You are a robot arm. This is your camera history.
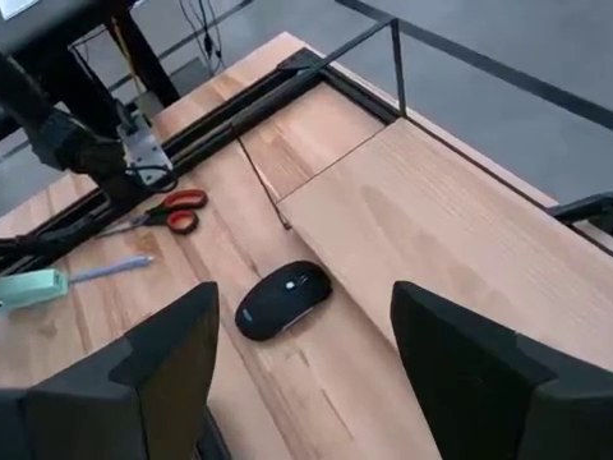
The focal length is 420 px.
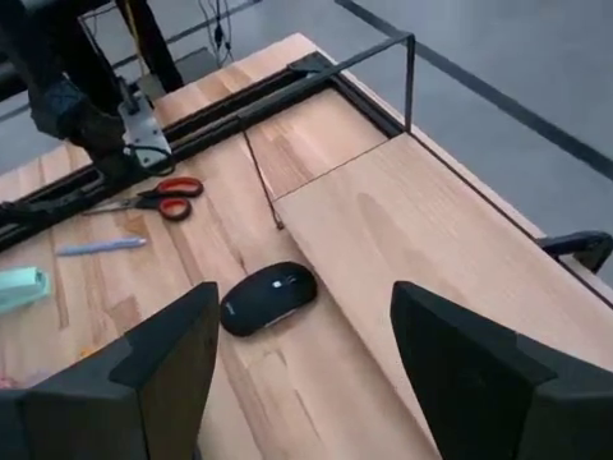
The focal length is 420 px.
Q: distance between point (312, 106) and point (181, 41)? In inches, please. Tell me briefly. Approximately 86.5 inches.
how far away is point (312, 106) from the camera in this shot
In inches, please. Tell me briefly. Depth: 26.9 inches.
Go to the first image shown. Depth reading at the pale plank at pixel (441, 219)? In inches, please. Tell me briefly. Close to 17.5 inches.
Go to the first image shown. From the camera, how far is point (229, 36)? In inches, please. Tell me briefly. Looks like 102.0 inches.
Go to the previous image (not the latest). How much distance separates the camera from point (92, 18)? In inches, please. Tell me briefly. I'd estimate 31.1 inches.
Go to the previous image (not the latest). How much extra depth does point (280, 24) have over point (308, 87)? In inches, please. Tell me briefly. Roughly 70.9 inches farther from the camera.
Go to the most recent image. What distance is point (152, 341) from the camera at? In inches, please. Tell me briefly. It's 2.7 inches away.
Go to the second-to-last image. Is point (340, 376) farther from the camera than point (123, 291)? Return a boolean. False
